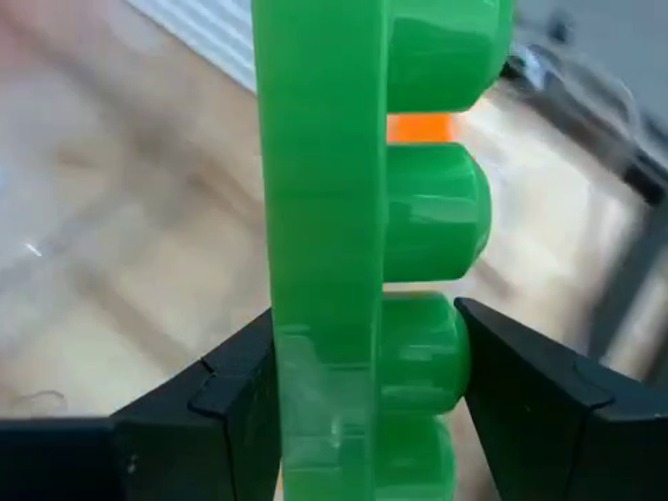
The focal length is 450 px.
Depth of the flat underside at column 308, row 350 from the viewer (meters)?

around 0.075m

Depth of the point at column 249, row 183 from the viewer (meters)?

around 0.313m

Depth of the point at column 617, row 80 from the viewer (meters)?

around 0.387m

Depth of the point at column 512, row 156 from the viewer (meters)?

around 0.351m

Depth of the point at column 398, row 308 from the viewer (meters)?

around 0.089m

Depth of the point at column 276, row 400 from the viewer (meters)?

around 0.082m

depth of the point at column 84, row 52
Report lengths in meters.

around 0.323m

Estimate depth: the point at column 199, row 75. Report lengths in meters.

around 0.332m

